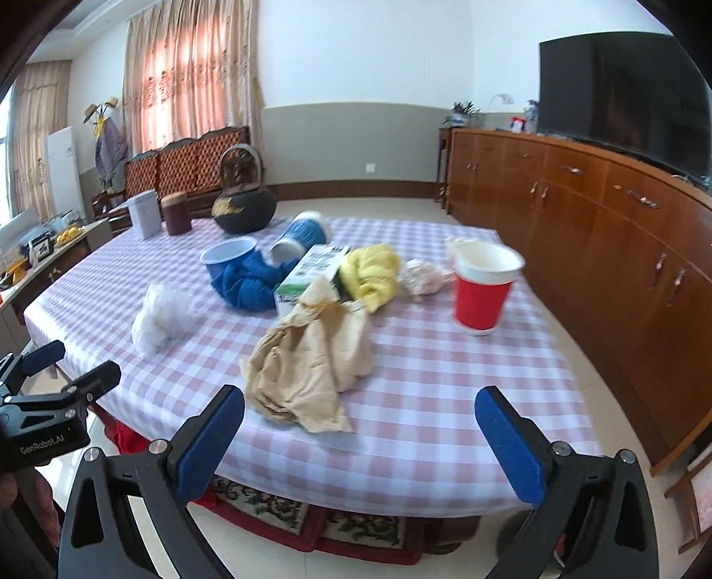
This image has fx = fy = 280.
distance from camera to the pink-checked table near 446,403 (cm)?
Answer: 19.7 cm
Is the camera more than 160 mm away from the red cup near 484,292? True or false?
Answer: True
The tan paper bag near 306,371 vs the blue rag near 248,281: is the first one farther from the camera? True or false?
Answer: False
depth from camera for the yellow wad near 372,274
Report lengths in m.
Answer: 0.298 m
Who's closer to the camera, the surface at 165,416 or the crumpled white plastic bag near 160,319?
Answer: The surface at 165,416
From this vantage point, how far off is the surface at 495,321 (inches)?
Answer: 10.2 in
